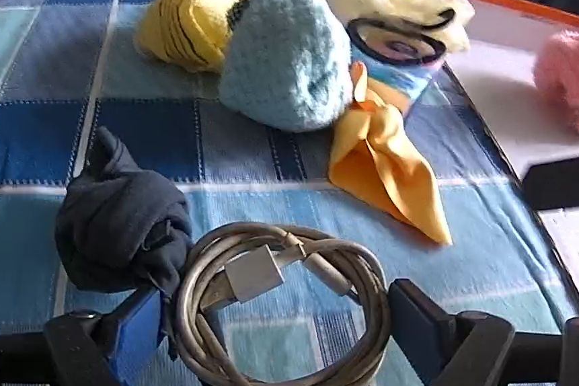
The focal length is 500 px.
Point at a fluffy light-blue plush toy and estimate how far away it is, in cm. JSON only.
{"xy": [286, 79], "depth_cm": 22.5}
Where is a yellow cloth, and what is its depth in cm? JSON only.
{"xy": [376, 163], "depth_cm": 23.9}
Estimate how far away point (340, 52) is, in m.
0.23
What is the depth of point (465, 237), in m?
0.23
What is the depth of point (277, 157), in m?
0.26
